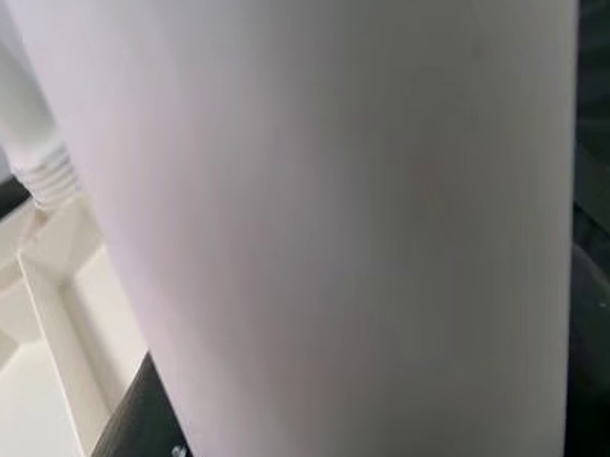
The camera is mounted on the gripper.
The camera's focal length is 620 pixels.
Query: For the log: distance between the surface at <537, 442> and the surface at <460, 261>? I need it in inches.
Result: 0.8 in
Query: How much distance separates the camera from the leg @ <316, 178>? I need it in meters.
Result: 0.051 m
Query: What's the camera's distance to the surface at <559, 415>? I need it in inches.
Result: 2.4 in
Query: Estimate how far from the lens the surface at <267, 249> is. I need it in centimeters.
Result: 5.4 cm
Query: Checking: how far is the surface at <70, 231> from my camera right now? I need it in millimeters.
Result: 339 mm
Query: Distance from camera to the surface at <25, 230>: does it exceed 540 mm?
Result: Nope
